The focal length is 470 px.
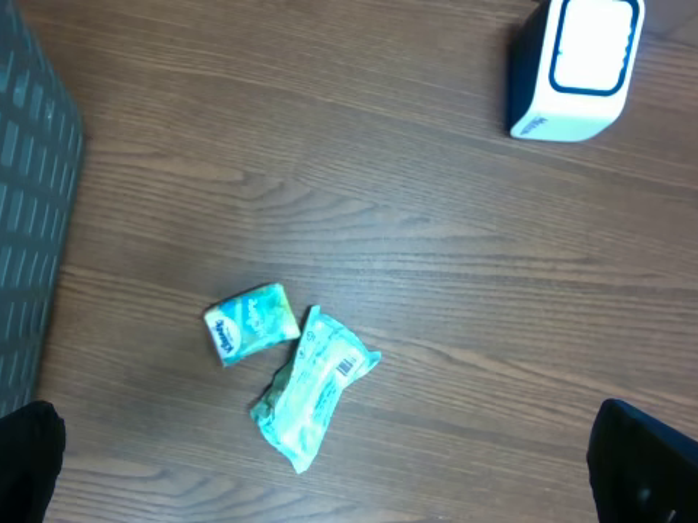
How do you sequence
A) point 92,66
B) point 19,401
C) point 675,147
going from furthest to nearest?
1. point 675,147
2. point 92,66
3. point 19,401

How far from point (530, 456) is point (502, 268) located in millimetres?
189

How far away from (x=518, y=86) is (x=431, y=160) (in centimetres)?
11.1

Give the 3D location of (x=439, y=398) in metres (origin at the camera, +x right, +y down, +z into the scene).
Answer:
(0.087, 0.134, 0.466)

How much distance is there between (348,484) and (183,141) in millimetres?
361

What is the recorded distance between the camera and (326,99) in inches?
18.34

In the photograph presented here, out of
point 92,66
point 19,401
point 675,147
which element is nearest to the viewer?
point 19,401

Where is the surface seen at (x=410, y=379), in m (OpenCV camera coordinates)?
(0.059, 0.115, 0.462)

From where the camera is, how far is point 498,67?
50.0 centimetres

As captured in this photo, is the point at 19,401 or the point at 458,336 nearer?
the point at 19,401

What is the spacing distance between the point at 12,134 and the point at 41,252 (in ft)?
0.370

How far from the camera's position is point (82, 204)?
0.418 m

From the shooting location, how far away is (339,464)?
17.56 inches

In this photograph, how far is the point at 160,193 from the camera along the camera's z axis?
16.99 inches

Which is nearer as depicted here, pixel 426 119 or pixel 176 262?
pixel 176 262

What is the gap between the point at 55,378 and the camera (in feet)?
1.332

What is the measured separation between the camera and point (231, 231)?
441mm

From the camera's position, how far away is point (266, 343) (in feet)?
1.355

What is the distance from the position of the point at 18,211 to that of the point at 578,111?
45.9cm

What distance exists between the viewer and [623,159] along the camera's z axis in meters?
0.518

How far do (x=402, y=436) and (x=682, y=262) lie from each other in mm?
349

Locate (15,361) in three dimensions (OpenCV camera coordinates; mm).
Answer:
(-253, 76, 337)

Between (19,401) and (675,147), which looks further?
(675,147)
